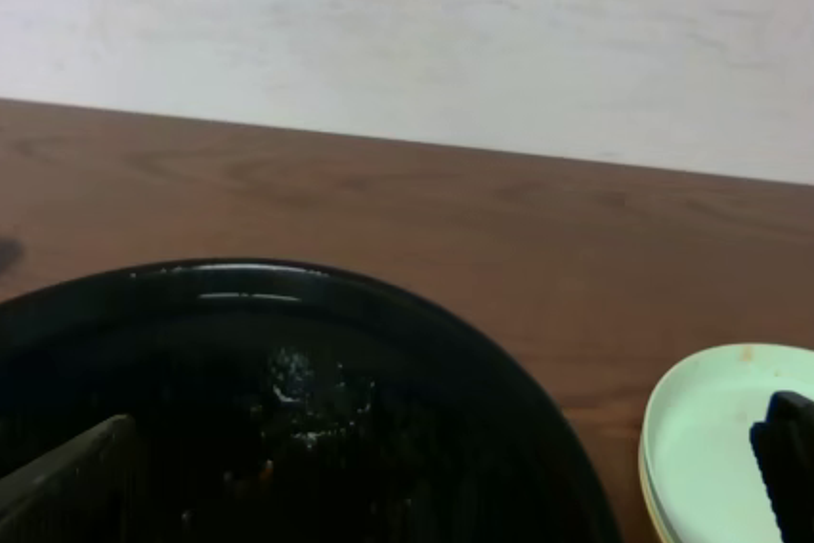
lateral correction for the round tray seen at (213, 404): 11 centimeters to the left
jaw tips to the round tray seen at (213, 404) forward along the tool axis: 17 centimeters
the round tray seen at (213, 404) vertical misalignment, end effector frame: 14 centimeters down
